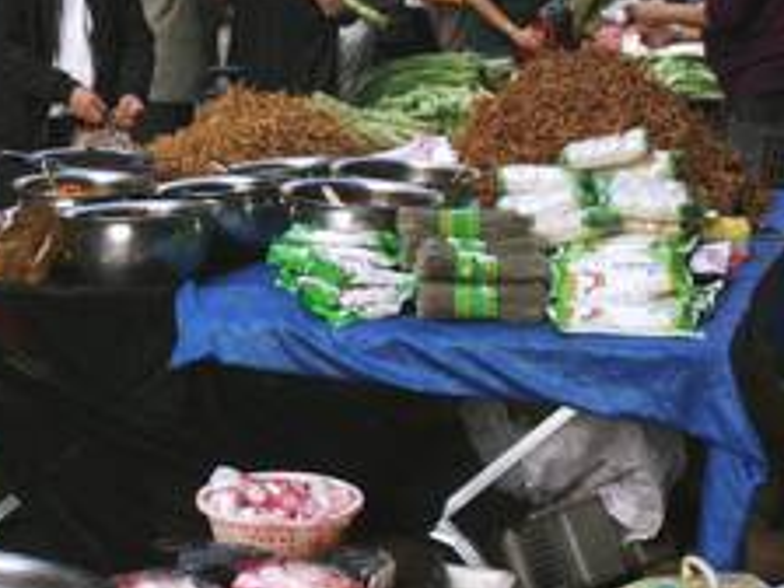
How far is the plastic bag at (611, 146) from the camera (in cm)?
478.1
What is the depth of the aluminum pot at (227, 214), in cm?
494.1
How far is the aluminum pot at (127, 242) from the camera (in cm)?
467.6
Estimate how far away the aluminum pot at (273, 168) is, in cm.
530.1
